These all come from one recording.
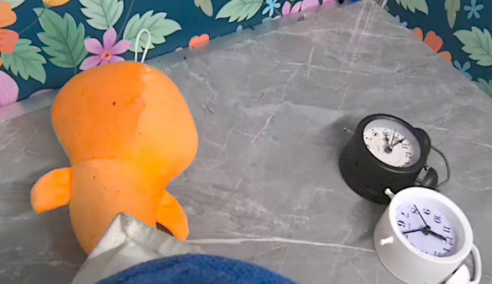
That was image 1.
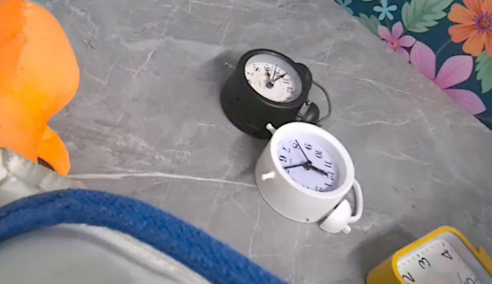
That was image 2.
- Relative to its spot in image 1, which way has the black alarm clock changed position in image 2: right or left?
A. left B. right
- A.
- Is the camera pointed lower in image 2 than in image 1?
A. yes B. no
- A.
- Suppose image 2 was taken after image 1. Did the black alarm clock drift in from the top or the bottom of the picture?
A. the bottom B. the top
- A.
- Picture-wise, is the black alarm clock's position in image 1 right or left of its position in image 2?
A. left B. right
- B.
